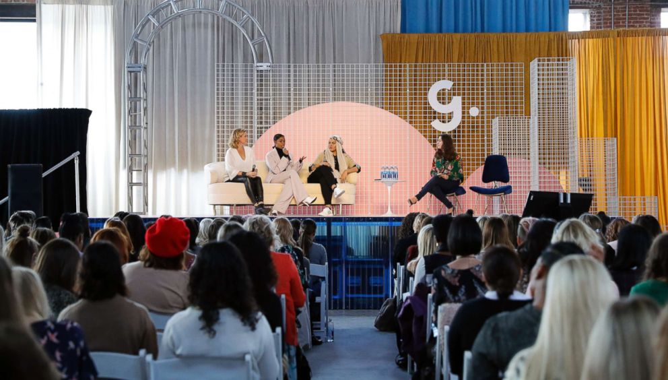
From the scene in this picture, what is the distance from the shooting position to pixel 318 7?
12695 millimetres

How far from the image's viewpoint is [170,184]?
12.8m

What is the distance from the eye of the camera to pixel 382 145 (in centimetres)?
1182

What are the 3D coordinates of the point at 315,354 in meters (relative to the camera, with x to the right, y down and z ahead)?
(-0.14, 1.22, 5.96)

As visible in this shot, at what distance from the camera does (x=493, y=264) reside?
277 cm

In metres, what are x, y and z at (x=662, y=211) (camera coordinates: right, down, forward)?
(5.04, 0.33, 12.29)

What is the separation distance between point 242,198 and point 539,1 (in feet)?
19.0

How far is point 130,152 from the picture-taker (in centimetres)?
1166

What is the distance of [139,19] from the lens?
1265 centimetres

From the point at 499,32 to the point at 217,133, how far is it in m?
4.72

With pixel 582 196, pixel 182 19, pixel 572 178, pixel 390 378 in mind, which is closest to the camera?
pixel 390 378

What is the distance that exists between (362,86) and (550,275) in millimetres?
10794

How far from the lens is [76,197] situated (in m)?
10.7

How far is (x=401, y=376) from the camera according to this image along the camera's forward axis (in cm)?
519

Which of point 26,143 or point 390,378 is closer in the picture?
point 390,378

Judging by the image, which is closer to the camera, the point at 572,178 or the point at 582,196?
the point at 582,196

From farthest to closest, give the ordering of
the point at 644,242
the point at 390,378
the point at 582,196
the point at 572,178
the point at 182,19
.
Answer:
the point at 182,19 > the point at 572,178 > the point at 582,196 > the point at 390,378 > the point at 644,242

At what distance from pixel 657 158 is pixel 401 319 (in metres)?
8.88

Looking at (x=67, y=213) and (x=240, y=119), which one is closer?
(x=67, y=213)

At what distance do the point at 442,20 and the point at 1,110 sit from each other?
677cm

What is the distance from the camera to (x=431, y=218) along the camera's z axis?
19.8ft

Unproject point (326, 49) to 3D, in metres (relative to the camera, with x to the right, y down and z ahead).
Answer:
(-0.12, -2.23, 12.71)

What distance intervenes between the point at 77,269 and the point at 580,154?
1022 cm
